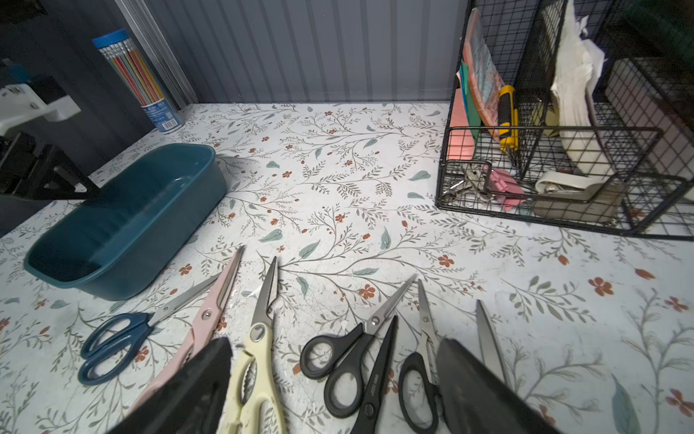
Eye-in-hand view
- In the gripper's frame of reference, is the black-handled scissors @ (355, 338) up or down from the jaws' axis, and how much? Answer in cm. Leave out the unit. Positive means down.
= 10.9
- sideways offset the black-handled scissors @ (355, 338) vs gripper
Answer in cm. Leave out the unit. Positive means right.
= 1.6
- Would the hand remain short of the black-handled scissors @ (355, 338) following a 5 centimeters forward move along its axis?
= yes
